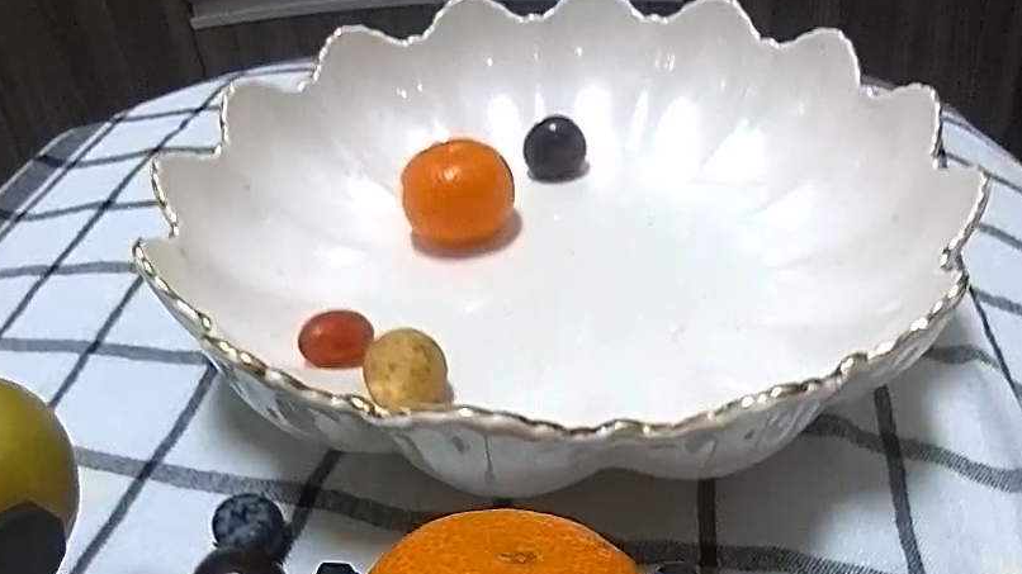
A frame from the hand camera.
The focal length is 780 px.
If this shot were displayed mirrored, like a selfie preview, is the blueberry on the right or left of the dark grape at column 554, row 146?
=> right
Tracing a straight line with your finger from the blueberry toward the dark grape at column 554, row 146, do you move right or left?
=> right
